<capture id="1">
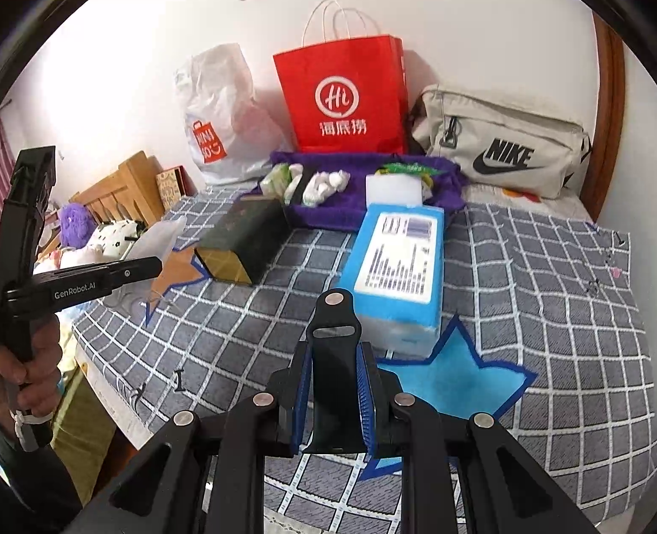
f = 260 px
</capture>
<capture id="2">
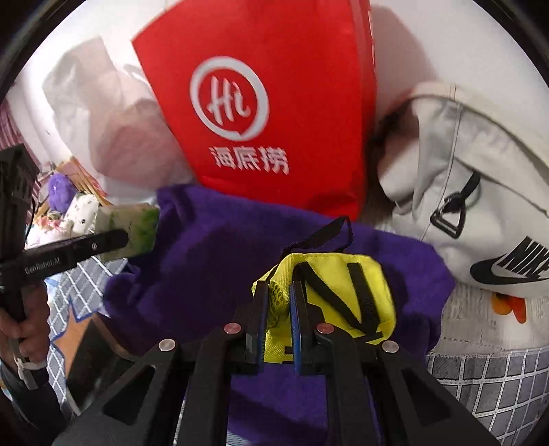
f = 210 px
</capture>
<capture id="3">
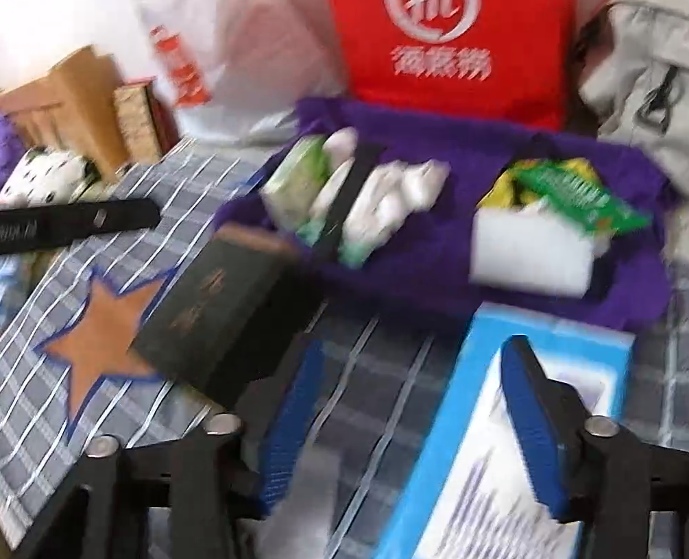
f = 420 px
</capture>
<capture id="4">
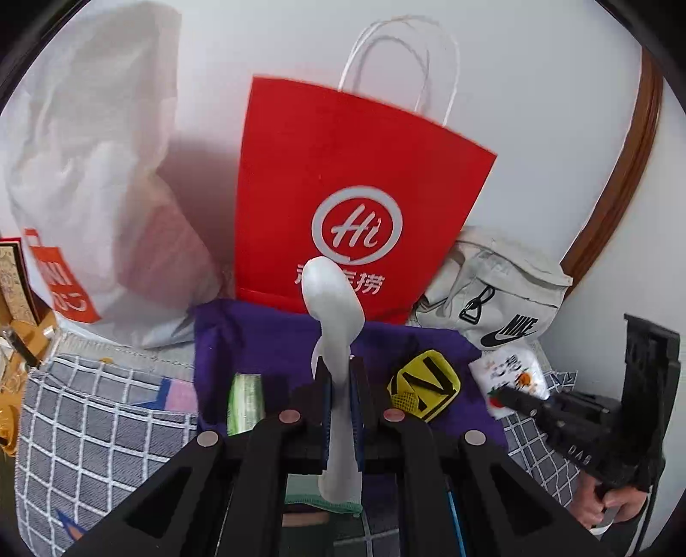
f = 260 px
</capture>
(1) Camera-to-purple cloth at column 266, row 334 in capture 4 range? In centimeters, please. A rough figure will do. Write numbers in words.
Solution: twenty-nine centimetres
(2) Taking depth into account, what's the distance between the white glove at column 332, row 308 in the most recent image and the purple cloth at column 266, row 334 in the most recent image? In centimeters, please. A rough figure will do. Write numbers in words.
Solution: twenty-one centimetres
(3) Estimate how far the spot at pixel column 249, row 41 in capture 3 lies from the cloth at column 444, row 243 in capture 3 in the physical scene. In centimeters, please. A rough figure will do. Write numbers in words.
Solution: twenty-eight centimetres
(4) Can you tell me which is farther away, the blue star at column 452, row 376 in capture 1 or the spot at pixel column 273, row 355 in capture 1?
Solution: the spot at pixel column 273, row 355 in capture 1
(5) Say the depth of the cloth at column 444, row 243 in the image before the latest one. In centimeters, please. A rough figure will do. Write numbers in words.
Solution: thirty-three centimetres
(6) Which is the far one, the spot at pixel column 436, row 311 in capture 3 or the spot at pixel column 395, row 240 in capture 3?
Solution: the spot at pixel column 395, row 240 in capture 3
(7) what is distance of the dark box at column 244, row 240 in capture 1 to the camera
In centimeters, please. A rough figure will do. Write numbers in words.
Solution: thirty centimetres
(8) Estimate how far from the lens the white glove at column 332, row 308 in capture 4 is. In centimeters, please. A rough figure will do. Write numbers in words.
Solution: ten centimetres
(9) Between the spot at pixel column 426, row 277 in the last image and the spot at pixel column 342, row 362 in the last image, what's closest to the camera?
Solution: the spot at pixel column 342, row 362 in the last image
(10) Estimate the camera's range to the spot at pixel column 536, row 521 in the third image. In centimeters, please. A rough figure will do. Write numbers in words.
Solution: fifteen centimetres
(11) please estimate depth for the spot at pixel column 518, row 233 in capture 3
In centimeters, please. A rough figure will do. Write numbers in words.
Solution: twenty-six centimetres
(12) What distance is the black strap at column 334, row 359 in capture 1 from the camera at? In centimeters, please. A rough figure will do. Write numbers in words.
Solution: twelve centimetres
